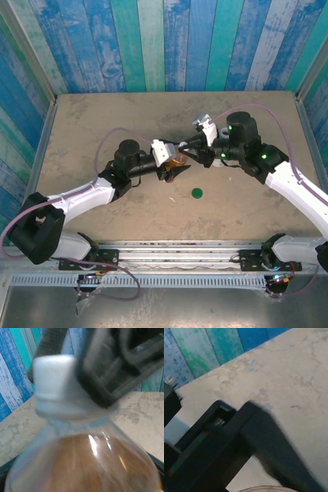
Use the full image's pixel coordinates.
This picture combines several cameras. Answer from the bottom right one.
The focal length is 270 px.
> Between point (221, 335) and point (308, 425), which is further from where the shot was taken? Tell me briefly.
Point (221, 335), it's more distant.
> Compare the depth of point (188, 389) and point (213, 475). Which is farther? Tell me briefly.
I'd go with point (188, 389).
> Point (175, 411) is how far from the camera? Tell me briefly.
About 10.7 centimetres from the camera.
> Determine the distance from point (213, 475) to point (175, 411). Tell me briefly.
Around 5.3 centimetres, point to point.
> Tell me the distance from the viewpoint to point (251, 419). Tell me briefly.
The camera is 14.3 centimetres from point (251, 419).
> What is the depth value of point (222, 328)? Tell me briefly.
Its depth is about 72.2 centimetres.
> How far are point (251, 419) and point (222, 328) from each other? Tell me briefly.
About 62.1 centimetres.
